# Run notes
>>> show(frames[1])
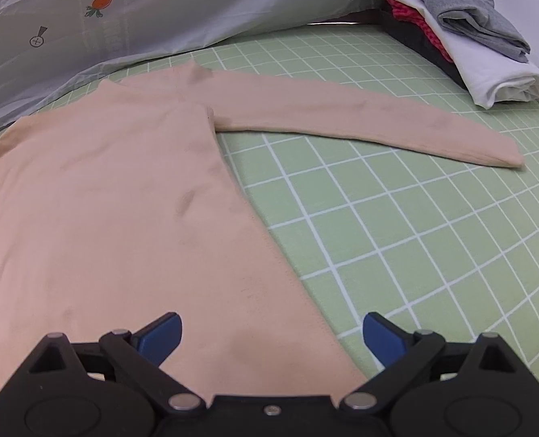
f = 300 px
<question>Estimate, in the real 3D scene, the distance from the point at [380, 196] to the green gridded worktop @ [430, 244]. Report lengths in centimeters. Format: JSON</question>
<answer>{"result_cm": 5.8}</answer>
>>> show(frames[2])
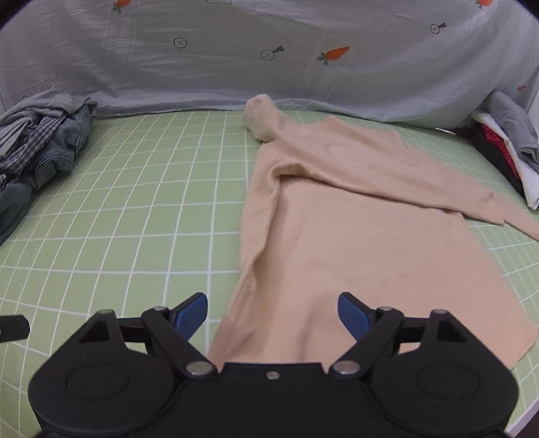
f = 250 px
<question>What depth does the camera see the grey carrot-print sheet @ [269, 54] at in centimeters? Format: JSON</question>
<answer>{"result_cm": 41.8}</answer>
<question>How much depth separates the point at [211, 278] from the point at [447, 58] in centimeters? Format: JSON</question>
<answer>{"result_cm": 17.1}</answer>
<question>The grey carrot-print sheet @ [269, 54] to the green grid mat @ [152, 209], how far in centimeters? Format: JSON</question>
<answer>{"result_cm": 39.4}</answer>
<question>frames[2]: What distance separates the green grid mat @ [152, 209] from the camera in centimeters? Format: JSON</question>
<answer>{"result_cm": 26.3}</answer>
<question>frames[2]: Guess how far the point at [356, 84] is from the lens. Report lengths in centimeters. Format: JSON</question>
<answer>{"result_cm": 47.4}</answer>
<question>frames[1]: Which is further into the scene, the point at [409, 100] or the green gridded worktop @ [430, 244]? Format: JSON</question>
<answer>{"result": "point at [409, 100]"}</answer>
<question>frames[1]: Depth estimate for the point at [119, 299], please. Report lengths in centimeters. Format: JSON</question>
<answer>{"result_cm": 19.0}</answer>
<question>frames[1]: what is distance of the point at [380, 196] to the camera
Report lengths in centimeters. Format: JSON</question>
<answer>{"result_cm": 24.1}</answer>
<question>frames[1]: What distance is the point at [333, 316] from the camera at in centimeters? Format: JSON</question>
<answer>{"result_cm": 18.3}</answer>
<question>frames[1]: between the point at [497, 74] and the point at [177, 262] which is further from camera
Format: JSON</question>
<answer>{"result": "point at [497, 74]"}</answer>
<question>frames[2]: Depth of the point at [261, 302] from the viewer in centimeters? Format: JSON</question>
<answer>{"result_cm": 19.7}</answer>
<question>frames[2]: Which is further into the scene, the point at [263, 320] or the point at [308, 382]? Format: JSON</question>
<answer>{"result": "point at [263, 320]"}</answer>
